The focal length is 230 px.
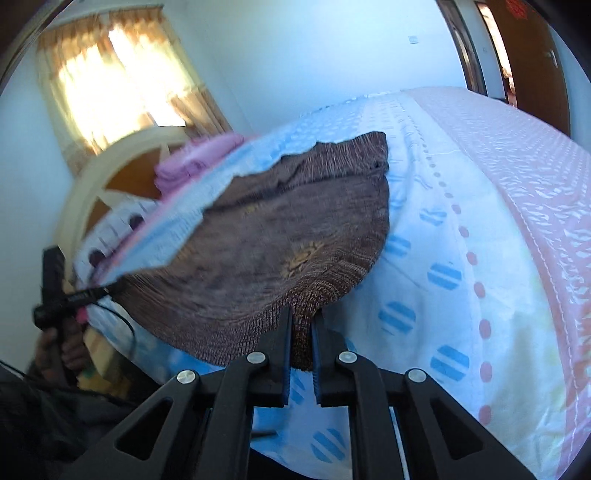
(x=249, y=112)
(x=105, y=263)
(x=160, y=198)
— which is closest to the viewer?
(x=105, y=263)

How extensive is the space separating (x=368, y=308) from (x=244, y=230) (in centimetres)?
24.8

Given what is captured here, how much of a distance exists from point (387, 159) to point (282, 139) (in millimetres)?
616

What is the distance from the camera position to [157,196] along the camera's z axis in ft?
4.261

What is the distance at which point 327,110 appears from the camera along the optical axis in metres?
1.126

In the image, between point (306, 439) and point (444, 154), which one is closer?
point (306, 439)

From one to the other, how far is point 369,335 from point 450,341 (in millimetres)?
65

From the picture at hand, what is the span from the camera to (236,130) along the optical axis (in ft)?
6.801

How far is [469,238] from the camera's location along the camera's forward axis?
17.0 centimetres

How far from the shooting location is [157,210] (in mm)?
929

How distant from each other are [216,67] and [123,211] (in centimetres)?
215.2

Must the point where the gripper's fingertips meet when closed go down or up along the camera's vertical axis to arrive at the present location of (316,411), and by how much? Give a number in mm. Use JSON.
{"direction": "down", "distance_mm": 85}

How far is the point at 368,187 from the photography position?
0.295m

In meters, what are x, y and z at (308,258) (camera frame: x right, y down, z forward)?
(0.011, 0.004, 0.242)

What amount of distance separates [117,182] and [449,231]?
1.570 m

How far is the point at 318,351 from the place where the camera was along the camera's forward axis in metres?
0.081

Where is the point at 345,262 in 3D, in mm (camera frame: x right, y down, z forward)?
(34, 6, 162)

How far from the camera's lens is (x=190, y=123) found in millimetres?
1468

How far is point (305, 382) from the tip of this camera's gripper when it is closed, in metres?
0.077

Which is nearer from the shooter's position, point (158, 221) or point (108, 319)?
point (108, 319)

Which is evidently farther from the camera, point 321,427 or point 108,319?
point 108,319

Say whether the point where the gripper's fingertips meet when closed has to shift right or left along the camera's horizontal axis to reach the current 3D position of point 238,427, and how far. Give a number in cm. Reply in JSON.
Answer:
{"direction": "left", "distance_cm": 1.7}

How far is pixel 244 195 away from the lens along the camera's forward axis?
473mm

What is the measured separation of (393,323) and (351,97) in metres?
2.367

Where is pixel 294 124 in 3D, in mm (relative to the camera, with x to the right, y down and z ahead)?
(-19, -715, 1102)

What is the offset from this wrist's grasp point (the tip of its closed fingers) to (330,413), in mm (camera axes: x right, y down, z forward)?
(23, 83, 9)

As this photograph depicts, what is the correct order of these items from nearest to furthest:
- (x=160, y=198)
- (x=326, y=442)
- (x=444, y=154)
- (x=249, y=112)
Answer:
(x=326, y=442) → (x=444, y=154) → (x=160, y=198) → (x=249, y=112)
